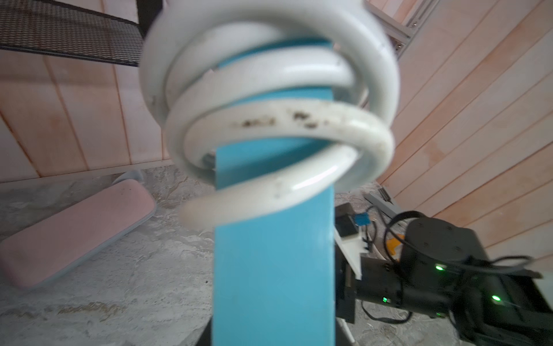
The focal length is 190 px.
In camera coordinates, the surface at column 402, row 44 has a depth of 62.2 cm.
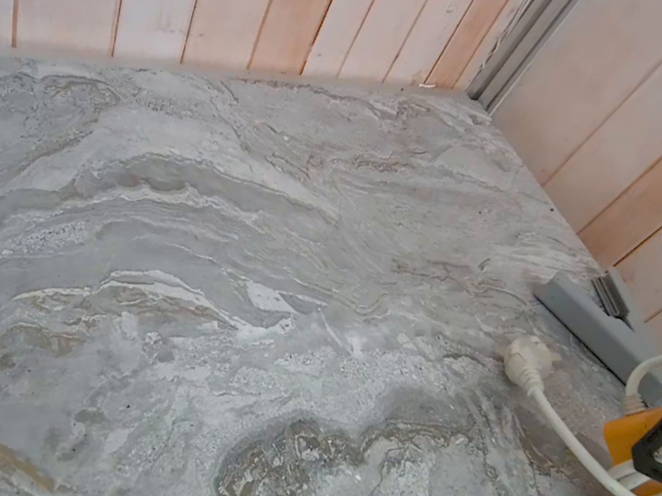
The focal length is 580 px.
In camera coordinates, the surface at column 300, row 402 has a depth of 34.4 cm.
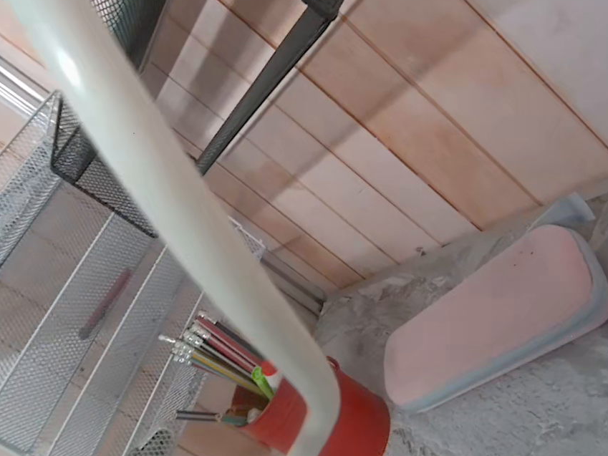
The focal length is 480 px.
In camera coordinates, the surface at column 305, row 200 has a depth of 60.2 cm.
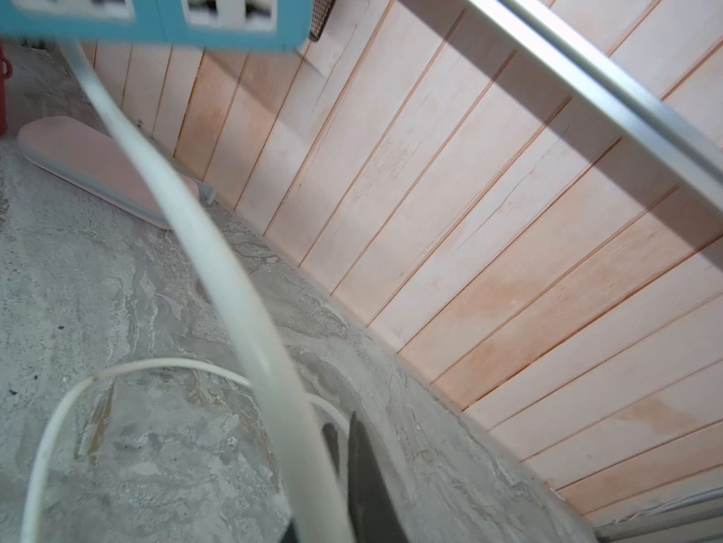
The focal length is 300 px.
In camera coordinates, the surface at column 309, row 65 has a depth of 39.0 cm.
